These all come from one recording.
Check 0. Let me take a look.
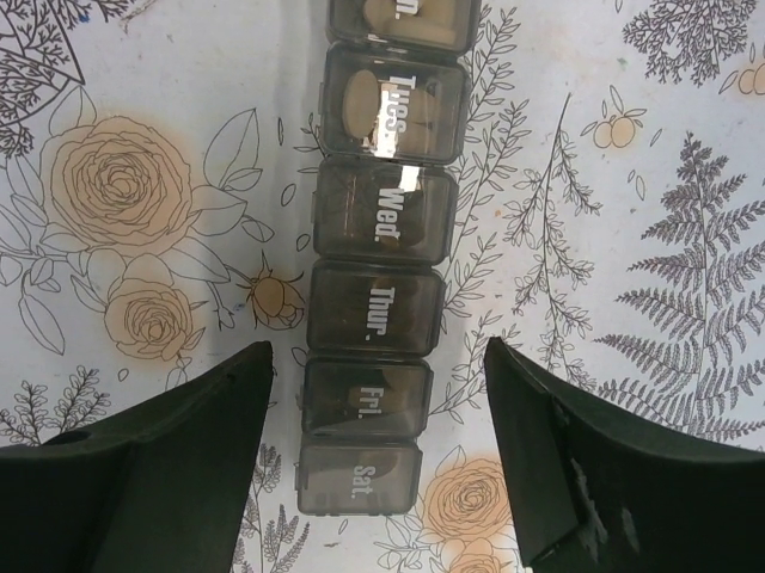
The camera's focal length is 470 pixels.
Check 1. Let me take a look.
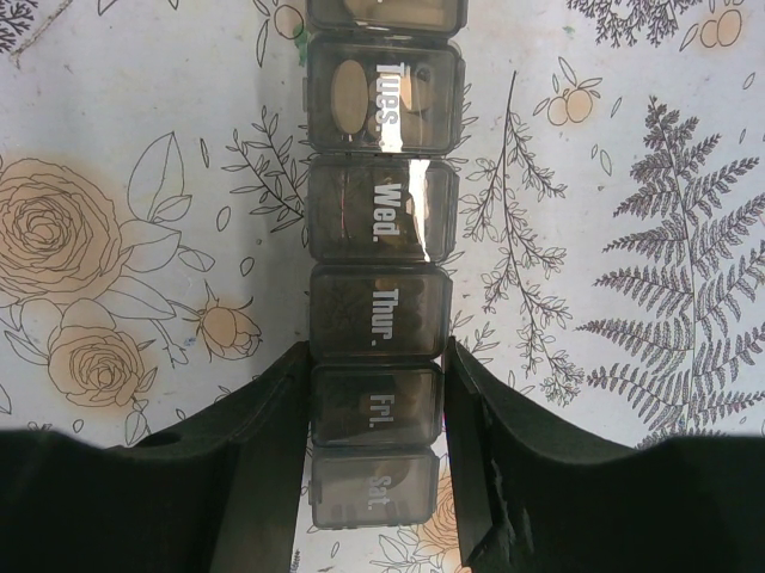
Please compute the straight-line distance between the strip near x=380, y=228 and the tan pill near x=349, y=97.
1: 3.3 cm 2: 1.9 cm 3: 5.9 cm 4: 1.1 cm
1: 3.3 cm
